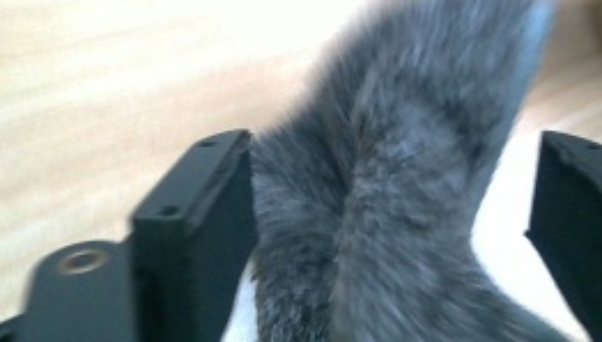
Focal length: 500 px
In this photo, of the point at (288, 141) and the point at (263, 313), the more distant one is the point at (288, 141).
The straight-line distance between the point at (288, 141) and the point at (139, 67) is 89 mm.
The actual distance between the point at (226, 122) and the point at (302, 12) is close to 75 mm.
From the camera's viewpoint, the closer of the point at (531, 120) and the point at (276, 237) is the point at (276, 237).
